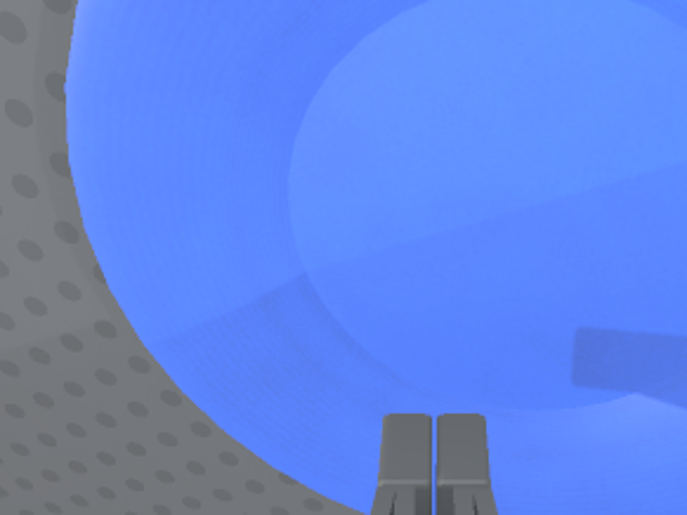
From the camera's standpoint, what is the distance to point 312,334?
14.6cm

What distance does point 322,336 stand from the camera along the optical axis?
0.481ft

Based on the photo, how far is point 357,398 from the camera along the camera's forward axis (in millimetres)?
150

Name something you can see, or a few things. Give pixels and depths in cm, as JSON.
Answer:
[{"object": "plate", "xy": [567, 171], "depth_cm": 11.6}]

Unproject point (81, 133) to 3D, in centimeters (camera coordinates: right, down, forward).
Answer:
(-4.0, -1.9, 12.3)

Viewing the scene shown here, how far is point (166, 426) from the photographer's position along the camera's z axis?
0.184 m

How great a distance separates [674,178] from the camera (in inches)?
4.40

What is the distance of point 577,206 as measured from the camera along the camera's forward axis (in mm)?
119

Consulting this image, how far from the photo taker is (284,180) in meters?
0.131

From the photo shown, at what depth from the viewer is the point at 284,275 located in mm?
141
